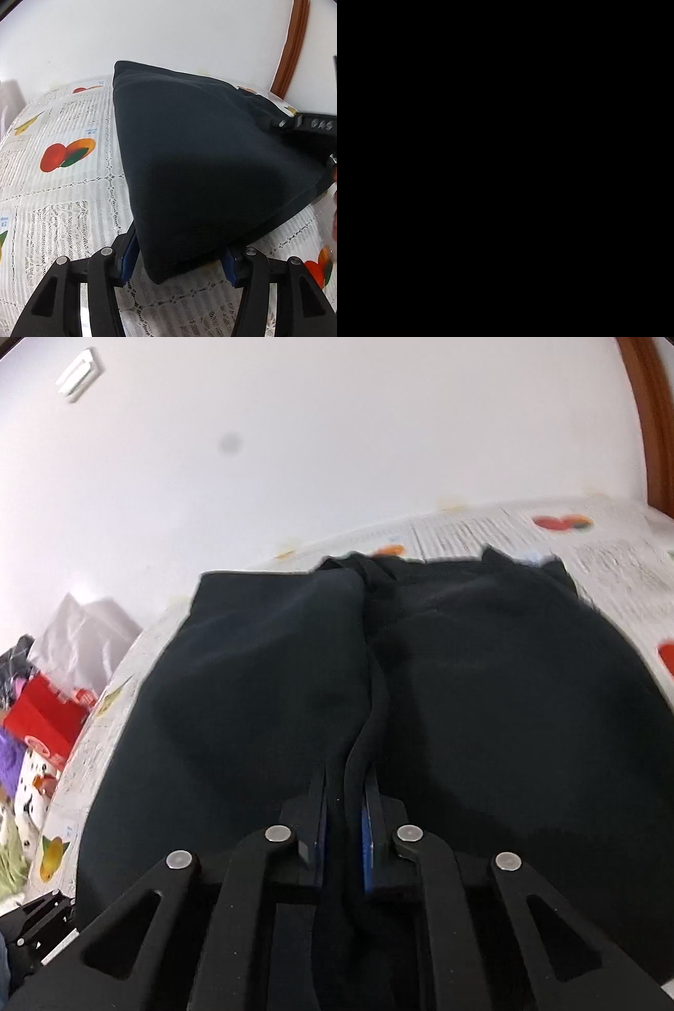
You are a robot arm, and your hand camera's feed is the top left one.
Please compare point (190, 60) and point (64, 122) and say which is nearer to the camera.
Point (64, 122).
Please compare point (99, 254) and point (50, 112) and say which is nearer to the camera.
Point (99, 254).
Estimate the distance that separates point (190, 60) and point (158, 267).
Around 54 cm.
